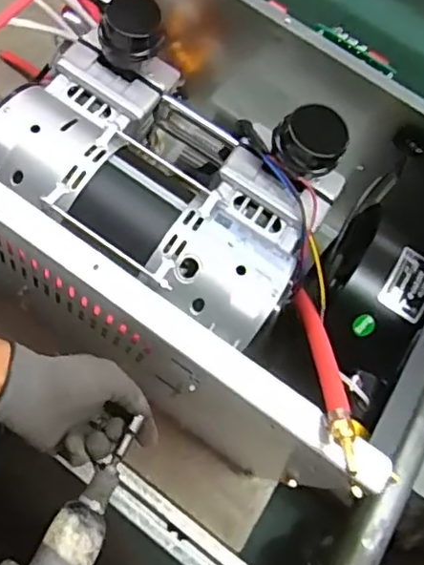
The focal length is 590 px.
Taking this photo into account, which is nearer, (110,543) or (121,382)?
(121,382)

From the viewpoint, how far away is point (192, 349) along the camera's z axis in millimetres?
459

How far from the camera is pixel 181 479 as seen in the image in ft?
2.334

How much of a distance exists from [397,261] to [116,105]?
11.40 inches

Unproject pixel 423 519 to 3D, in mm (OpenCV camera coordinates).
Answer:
(389, 436, 1290)

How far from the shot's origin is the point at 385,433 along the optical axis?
0.471 meters

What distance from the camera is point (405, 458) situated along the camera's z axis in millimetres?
800

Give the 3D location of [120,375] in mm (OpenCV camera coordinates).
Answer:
(-79, 75, 508)

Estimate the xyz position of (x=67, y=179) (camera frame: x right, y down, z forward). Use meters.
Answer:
(-0.123, -0.087, 0.482)

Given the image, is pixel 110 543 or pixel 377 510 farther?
pixel 110 543

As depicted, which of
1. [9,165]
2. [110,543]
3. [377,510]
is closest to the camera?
[9,165]

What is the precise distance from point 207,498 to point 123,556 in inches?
31.79

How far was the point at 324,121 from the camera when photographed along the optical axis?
0.498 metres

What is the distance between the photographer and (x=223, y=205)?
1.688 ft

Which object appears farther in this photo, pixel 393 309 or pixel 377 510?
pixel 377 510

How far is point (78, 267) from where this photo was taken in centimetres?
44.7

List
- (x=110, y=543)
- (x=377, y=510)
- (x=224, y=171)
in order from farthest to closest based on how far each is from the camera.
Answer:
1. (x=110, y=543)
2. (x=377, y=510)
3. (x=224, y=171)

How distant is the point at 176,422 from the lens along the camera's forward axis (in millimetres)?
707

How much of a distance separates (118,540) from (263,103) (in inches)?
41.53

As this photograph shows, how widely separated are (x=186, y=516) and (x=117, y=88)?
469mm

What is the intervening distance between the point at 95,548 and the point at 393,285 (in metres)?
0.325

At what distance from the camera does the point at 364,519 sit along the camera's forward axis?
0.758 metres

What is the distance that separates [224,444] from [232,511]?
77 mm
